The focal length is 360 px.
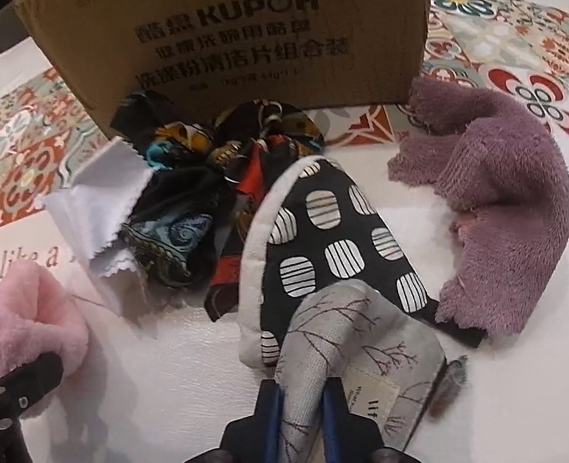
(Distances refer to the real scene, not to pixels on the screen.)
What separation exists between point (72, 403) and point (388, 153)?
0.251m

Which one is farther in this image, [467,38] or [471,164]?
[467,38]

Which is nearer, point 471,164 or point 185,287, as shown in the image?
point 471,164

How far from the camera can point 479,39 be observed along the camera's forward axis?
0.280 meters

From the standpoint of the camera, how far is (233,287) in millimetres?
172

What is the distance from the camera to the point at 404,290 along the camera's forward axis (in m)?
0.154

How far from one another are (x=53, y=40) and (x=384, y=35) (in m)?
0.201

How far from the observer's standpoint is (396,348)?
13.1 centimetres

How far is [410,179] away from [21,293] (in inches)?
8.95

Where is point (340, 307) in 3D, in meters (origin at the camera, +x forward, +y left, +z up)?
(0.121, -0.019, -0.026)

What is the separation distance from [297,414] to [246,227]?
0.092 m

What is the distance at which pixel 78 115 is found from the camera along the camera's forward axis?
31.4 centimetres

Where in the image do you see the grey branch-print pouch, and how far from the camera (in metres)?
(352,361), 0.124 metres

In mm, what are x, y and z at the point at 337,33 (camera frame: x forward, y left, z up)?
(187, -29, 118)

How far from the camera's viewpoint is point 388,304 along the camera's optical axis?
133 millimetres

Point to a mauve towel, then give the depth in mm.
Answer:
(509,192), 148 mm

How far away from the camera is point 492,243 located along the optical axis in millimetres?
147

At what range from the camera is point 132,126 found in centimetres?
22.5

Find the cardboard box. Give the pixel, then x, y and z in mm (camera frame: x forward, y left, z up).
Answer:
(248, 6), at (170, 21, 126)

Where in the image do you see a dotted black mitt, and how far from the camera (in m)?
(329,244), 0.158 m

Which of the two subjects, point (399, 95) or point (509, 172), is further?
point (399, 95)
